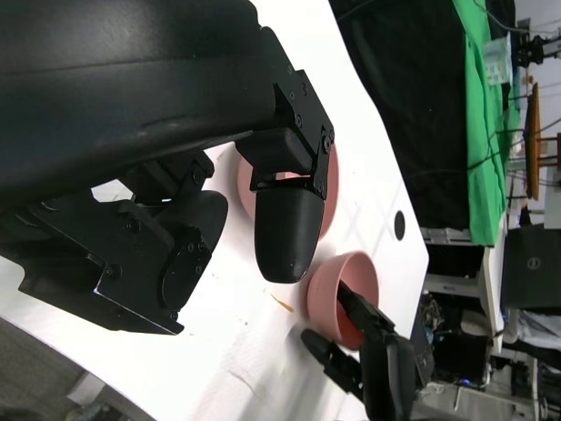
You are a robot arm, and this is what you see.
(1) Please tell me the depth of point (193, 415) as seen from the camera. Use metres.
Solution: 0.300 m from the camera.
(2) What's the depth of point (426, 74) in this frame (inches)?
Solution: It's 33.3 in away.
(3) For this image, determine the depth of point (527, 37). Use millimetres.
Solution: I'd say 1090 mm.
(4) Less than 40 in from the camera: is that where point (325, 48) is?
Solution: Yes
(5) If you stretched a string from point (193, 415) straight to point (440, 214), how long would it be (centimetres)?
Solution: The distance is about 100.7 cm.
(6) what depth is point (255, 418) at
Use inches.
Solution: 14.2 in.
